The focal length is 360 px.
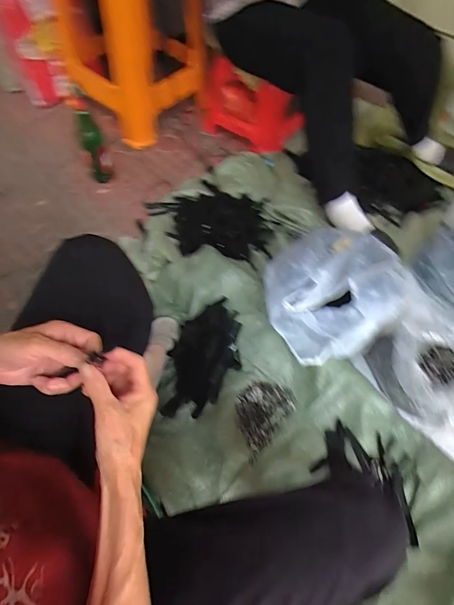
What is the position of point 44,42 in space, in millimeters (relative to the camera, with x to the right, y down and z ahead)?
(-512, -726, 998)

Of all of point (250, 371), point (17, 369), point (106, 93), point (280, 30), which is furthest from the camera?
point (106, 93)

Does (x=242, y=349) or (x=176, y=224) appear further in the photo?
(x=176, y=224)

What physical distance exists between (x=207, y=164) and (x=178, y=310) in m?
0.546

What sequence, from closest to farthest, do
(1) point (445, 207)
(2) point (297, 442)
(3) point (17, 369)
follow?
(3) point (17, 369) < (2) point (297, 442) < (1) point (445, 207)

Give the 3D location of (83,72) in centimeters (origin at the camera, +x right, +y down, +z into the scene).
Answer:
(-44.3, -71.2, 110.3)

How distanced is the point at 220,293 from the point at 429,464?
0.553m

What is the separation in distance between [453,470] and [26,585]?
0.699m

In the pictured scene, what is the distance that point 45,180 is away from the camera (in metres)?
1.023

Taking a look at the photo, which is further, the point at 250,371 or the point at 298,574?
the point at 250,371

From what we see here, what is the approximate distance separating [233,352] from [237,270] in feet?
0.667

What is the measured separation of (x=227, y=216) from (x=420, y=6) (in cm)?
103.6

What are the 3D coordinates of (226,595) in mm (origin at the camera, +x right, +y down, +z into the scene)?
(0, 275, 335)

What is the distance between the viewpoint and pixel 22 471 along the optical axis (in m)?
0.367

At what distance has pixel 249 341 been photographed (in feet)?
2.789

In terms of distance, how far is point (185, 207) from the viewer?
40.69 inches

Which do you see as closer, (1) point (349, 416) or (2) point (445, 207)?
(1) point (349, 416)

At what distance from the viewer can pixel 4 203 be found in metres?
1.054

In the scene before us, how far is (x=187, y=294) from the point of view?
0.880m

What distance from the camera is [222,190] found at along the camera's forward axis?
1.076 meters

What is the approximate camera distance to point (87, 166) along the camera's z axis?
41.92 inches

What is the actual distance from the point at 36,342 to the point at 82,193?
31.21 inches

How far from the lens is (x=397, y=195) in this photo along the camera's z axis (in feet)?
3.877
